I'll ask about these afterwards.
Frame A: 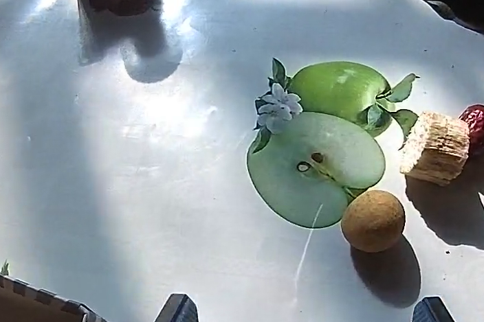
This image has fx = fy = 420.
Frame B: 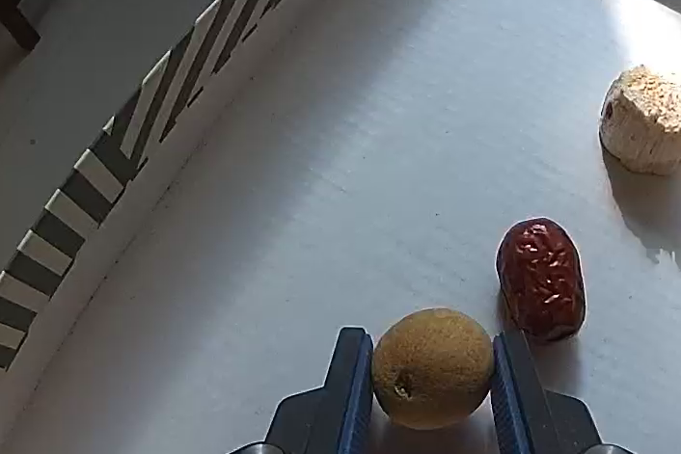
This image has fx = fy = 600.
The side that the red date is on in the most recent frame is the right.
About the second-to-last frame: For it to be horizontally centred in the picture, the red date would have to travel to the left.
